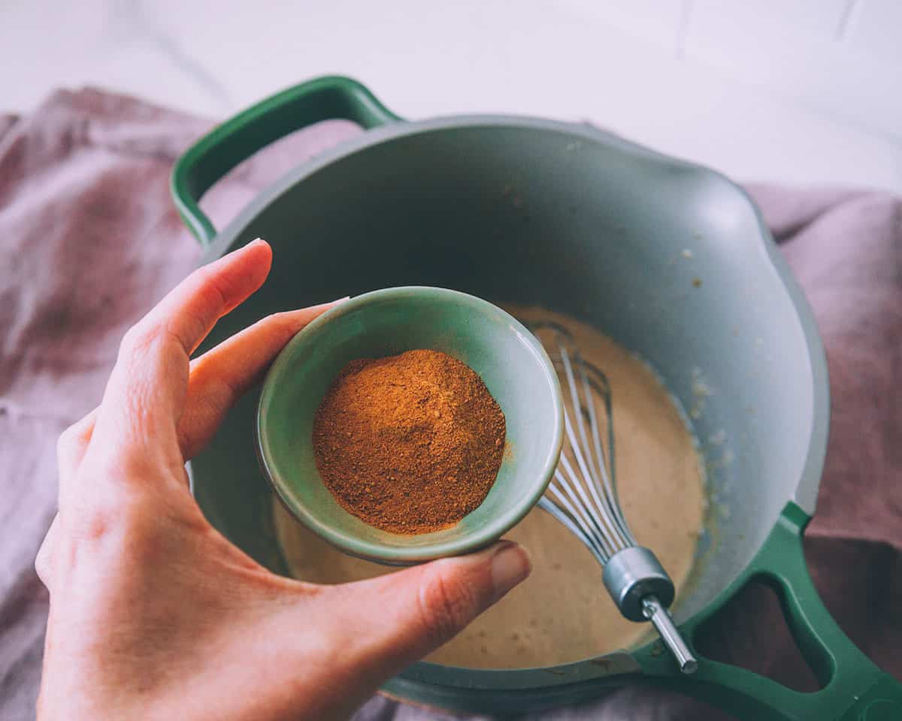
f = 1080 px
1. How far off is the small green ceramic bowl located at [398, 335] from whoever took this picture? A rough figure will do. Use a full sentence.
The z-distance from the camera to the small green ceramic bowl located at [398, 335] is 36cm.
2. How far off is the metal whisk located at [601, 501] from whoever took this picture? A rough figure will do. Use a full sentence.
The z-distance from the camera to the metal whisk located at [601, 501] is 42cm.
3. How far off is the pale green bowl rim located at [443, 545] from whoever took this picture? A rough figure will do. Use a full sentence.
The z-distance from the camera to the pale green bowl rim located at [443, 545] is 32cm.
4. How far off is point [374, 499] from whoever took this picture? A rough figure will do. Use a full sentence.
The z-distance from the camera to point [374, 499] is 34cm.
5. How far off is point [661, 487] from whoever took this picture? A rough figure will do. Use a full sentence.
The z-distance from the camera to point [661, 487] is 48cm.
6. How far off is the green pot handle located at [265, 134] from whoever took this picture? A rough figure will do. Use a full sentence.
The z-distance from the camera to the green pot handle located at [265, 134] is 45cm.
